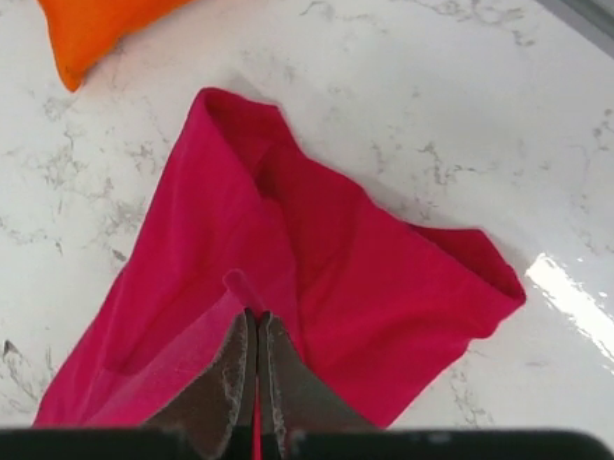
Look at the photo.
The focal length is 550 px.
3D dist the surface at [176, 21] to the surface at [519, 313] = 11 inches
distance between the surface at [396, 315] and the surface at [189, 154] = 6 inches
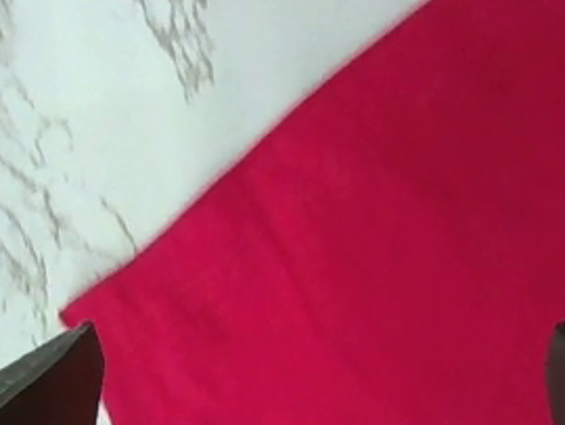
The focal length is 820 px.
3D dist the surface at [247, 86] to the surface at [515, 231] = 3 inches
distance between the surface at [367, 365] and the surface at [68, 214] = 4 inches
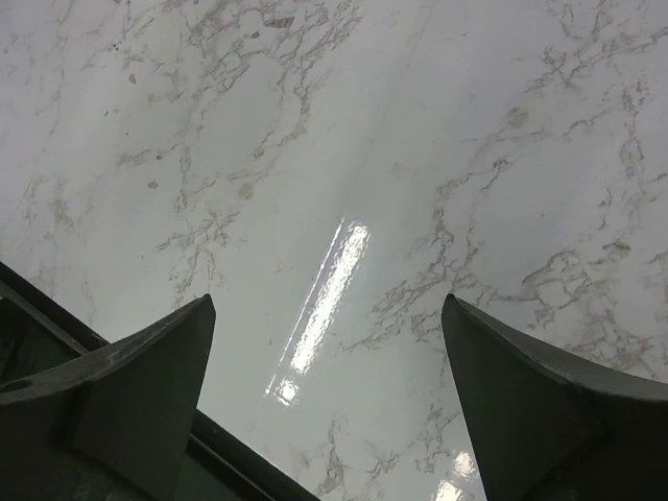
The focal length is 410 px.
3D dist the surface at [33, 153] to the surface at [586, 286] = 19 inches
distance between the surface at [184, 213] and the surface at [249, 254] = 3 inches
